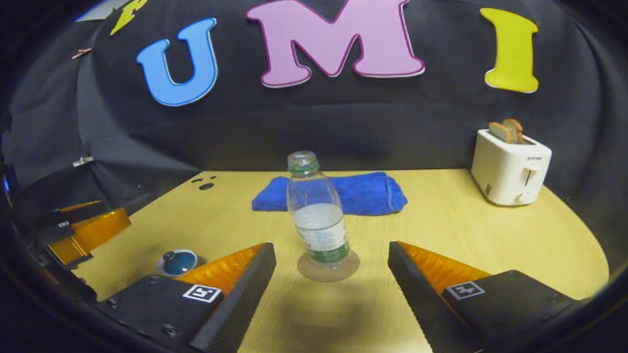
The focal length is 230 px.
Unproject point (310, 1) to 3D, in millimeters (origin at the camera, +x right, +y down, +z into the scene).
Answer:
(-17, -430, 344)

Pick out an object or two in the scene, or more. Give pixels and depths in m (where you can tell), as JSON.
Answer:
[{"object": "toaster", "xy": [510, 167], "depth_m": 0.319}, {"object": "water bottle", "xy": [316, 217]}]

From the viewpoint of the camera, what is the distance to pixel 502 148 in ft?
1.079

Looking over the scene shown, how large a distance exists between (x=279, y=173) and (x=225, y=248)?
344mm

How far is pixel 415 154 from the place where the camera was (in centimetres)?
56.7

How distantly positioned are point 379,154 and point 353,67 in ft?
0.902

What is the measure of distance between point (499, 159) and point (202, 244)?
0.683 metres

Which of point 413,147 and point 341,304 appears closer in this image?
point 341,304

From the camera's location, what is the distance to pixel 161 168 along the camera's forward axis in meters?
0.741

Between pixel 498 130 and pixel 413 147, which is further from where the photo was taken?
pixel 413 147

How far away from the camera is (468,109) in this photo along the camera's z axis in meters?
0.435

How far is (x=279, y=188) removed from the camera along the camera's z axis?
591 mm

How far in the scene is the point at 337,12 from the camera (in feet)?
1.161

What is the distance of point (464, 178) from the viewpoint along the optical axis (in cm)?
52.9

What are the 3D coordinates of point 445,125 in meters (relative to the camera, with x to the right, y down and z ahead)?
(0.333, -0.144, 0.485)

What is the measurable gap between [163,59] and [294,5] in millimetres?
404

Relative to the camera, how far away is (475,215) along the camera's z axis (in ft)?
1.270

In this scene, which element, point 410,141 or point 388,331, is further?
point 410,141
